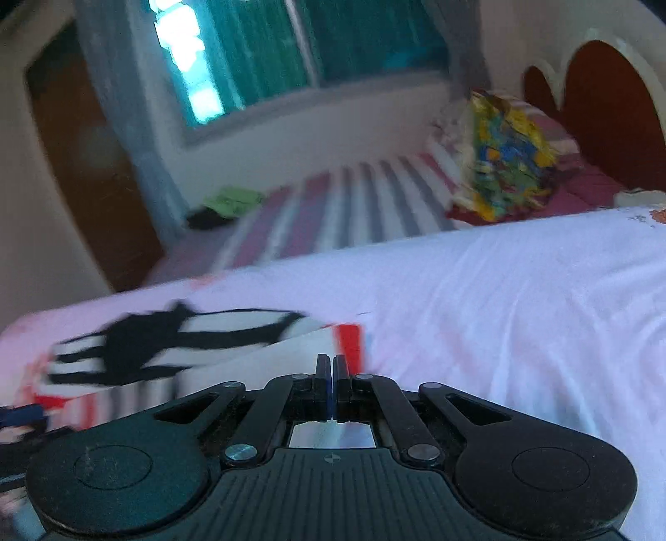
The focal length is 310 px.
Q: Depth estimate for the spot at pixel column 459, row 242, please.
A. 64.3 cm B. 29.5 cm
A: B
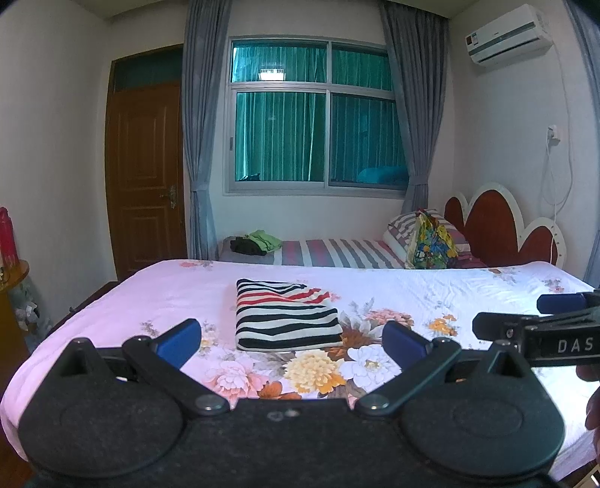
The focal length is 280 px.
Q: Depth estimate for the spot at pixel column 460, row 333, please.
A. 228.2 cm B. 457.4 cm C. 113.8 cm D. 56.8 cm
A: D
